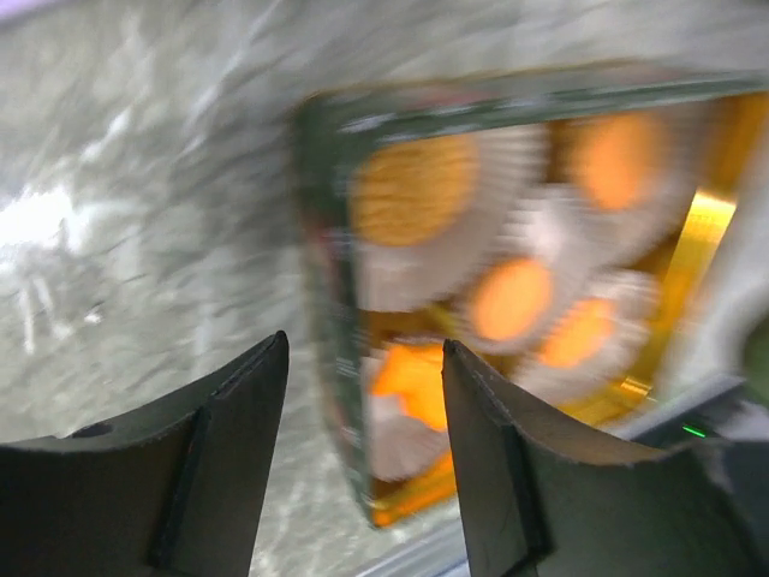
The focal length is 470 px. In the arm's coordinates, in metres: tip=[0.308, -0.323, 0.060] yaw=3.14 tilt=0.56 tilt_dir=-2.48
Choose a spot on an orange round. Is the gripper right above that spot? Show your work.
Orange round: at (513, 295)
Going straight down, the gripper lands at: (316, 278)
Error right in the image ≈ 0.084 m
Error up in the image ≈ -0.018 m
Image right, in the arm's axes = (cos(yaw), sin(yaw)) = (cos(3.14), sin(3.14)) = (-1.000, 0.002)
Image up, in the arm's axes = (-sin(yaw), cos(yaw)) = (-0.002, -1.000)
Move = error right * image right + error up * image up = 0.084 * (-1.000, 0.002) + (-0.018) * (-0.002, -1.000) = (-0.084, 0.018) m
Target = tip + move = (0.308, -0.323) + (-0.084, 0.018) = (0.224, -0.305) m
Length of the move = sqrt((-0.084)^2 + 0.018^2) = 0.086 m
Lined up (within 0.02 m)? 0.086 >= 0.02, so no
